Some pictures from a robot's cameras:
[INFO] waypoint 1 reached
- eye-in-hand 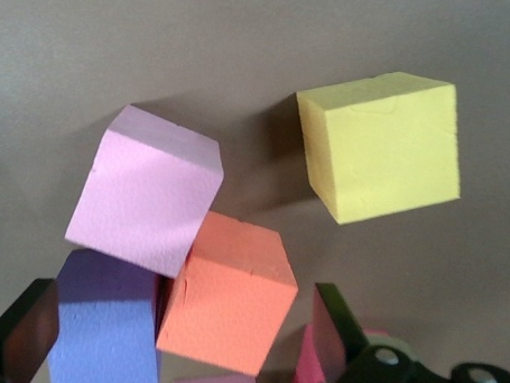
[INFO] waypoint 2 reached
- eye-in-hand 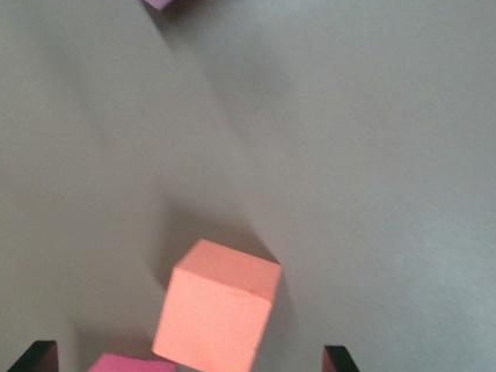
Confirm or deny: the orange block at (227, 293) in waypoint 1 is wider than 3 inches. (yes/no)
no
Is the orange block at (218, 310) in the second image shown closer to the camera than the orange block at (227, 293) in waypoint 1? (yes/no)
no
